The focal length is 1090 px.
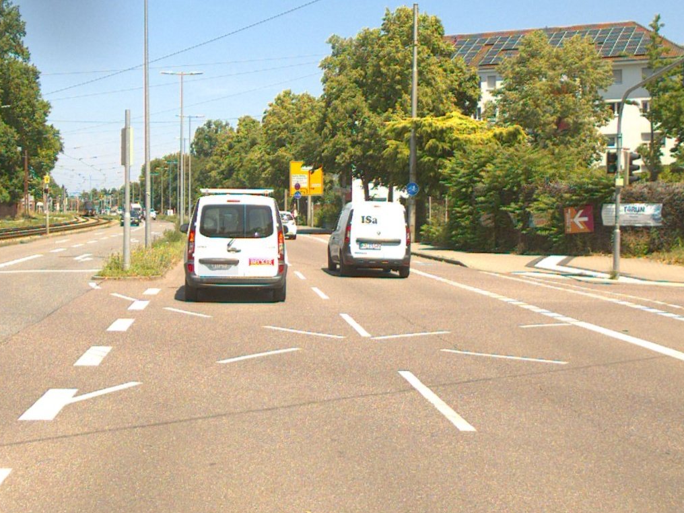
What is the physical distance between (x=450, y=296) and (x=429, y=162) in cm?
3170

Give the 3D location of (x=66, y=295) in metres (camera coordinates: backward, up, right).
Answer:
(-19.26, -0.67, -4.93)

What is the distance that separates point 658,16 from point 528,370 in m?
57.7

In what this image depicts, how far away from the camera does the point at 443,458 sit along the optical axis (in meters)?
6.82

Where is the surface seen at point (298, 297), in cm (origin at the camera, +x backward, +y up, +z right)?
(-1951, -69, -78)

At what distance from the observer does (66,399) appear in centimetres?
867

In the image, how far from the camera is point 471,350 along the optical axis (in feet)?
40.6

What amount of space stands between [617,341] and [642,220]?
23.2 metres

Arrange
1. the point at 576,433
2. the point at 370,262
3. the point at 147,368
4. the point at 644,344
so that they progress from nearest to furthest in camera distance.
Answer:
the point at 576,433
the point at 147,368
the point at 644,344
the point at 370,262

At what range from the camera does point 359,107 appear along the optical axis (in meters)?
77.5

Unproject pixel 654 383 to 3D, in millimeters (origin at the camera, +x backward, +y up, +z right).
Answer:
(-10228, -1095, 2840)

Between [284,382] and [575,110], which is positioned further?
[575,110]

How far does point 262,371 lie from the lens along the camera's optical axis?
10514 mm

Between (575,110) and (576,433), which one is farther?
(575,110)

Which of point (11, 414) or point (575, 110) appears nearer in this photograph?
point (11, 414)

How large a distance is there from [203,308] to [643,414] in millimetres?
9496

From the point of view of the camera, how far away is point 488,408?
339 inches

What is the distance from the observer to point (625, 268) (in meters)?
31.2

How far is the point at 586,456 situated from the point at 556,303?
41.3 ft

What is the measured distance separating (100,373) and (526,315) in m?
8.52

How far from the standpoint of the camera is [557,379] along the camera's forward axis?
10.3 m

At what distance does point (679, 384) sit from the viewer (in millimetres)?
10214

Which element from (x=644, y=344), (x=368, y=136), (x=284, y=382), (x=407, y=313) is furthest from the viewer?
(x=368, y=136)
